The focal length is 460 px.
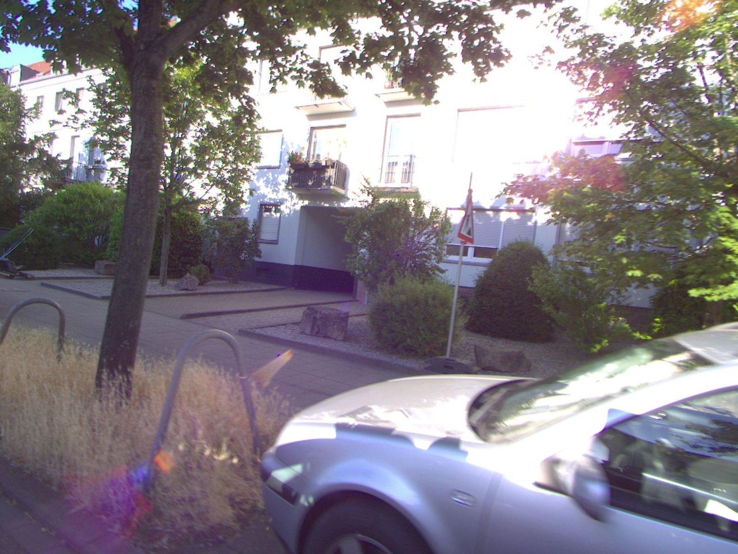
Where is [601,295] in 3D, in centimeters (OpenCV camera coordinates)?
(483, 37, 957)

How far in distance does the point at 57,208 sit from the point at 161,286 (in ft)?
23.7

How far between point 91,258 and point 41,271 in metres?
2.53

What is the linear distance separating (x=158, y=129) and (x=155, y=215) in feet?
2.34

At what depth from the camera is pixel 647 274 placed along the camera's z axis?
294 inches

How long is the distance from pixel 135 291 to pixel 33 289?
10.4 metres

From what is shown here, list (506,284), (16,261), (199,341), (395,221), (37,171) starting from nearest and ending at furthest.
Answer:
(199,341) < (395,221) < (506,284) < (16,261) < (37,171)

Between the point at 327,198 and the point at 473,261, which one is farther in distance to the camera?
the point at 327,198

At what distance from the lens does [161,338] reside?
7.53 metres

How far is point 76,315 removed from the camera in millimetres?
8617

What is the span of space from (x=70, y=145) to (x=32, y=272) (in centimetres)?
1495

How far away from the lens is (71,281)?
13431 millimetres

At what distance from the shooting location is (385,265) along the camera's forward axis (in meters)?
10.4

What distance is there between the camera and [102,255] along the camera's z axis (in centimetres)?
1838

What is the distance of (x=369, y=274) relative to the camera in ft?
33.2

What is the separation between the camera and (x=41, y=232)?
16436 mm

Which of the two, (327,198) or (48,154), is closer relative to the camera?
(327,198)

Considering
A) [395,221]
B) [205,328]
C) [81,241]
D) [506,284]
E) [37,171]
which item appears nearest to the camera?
[205,328]

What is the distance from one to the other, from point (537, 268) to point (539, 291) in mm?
1294

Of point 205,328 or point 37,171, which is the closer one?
point 205,328

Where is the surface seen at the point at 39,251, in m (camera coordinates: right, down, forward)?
(-11.74, -0.87, 16.04)

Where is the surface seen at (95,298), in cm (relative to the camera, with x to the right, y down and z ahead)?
(-695, 51, 1143)

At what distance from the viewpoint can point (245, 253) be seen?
17.0 meters
